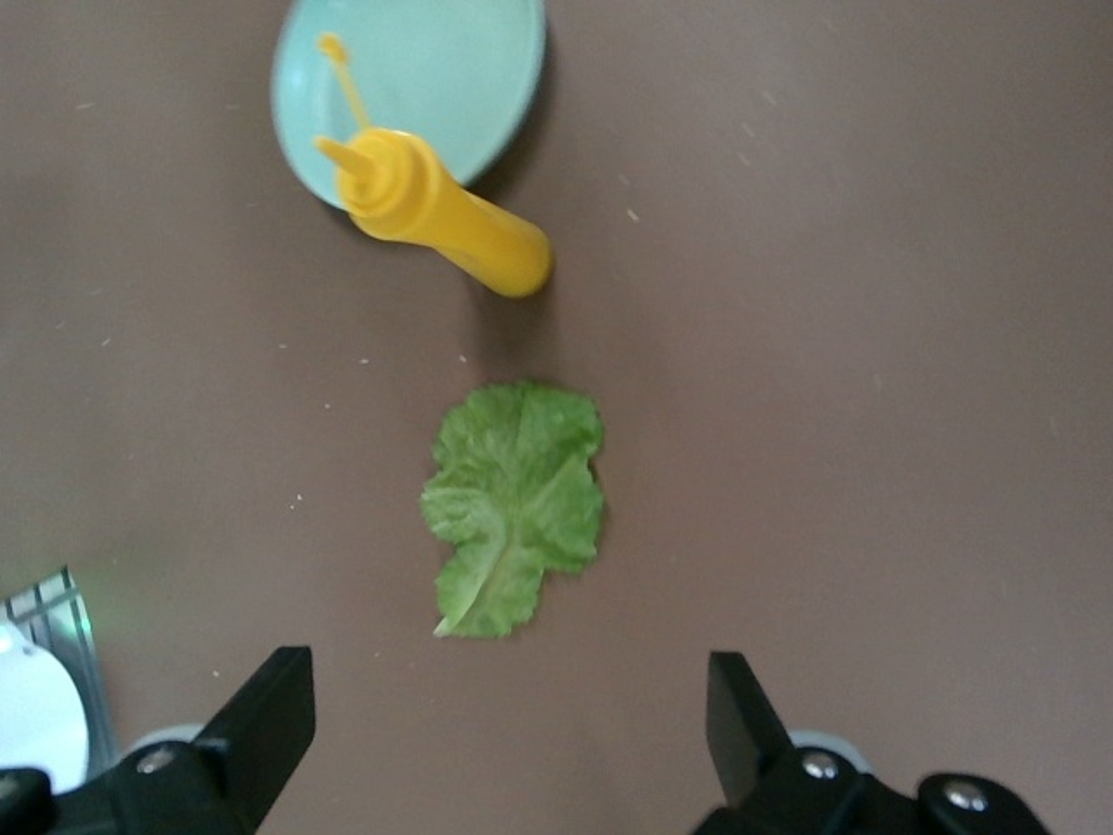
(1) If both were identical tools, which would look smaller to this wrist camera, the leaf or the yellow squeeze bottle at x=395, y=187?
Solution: The leaf
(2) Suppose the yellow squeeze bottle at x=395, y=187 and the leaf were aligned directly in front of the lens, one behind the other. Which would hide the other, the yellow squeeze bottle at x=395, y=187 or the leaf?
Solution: The yellow squeeze bottle
